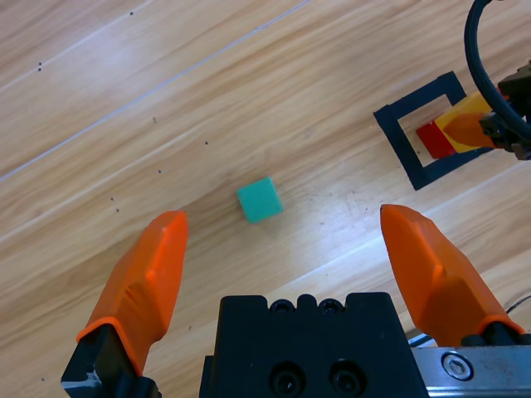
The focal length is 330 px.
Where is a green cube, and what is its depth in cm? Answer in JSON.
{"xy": [259, 201], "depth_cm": 34.8}
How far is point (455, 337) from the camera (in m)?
0.092
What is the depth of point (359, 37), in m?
0.380
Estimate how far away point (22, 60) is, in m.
0.411
